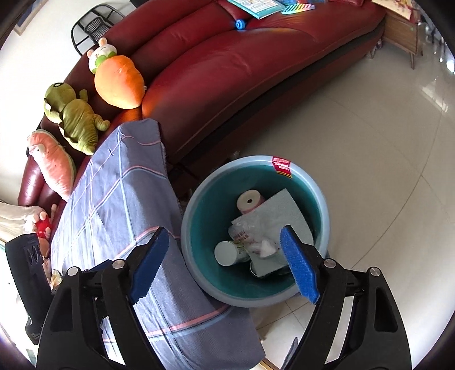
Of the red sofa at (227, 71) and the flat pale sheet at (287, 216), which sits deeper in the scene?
The red sofa.
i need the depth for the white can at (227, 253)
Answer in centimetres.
31.3 centimetres.
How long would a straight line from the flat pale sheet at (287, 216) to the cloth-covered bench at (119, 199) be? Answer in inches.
13.0 inches.
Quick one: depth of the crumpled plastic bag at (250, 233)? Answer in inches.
11.9 inches.
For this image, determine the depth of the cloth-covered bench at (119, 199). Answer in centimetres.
30.9 centimetres.
